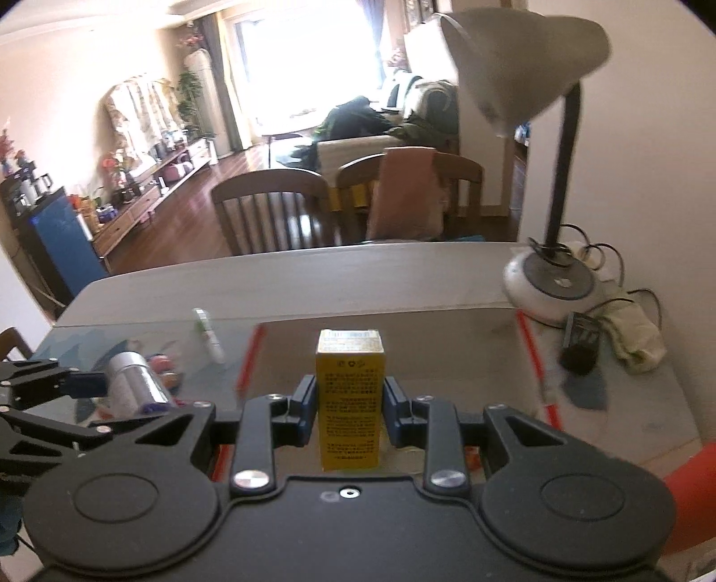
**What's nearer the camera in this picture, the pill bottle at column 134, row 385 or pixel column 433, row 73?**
pill bottle at column 134, row 385

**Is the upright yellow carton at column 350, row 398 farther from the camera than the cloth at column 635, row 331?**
No.

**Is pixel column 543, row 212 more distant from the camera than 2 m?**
No.

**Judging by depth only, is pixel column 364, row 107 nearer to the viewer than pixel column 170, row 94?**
Yes.

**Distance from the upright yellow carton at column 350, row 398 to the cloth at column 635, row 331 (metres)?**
0.47

